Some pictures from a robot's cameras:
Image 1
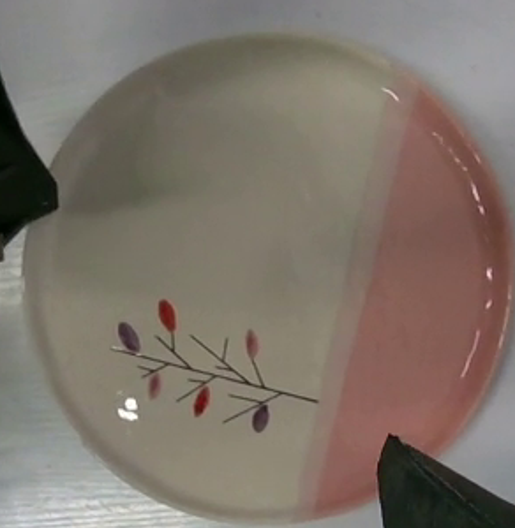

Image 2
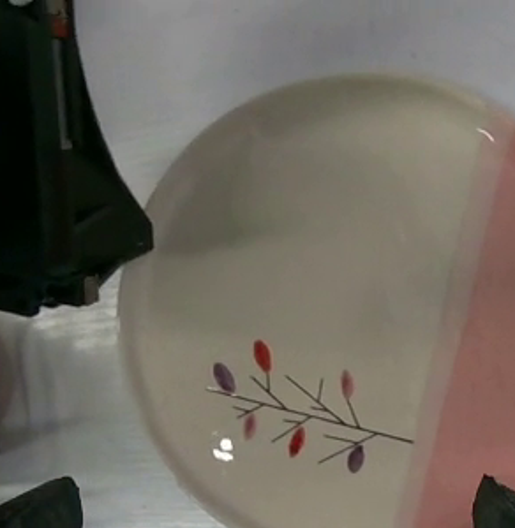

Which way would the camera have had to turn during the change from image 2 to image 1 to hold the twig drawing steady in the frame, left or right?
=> left
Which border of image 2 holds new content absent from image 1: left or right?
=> left
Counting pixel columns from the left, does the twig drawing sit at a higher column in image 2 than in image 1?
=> yes
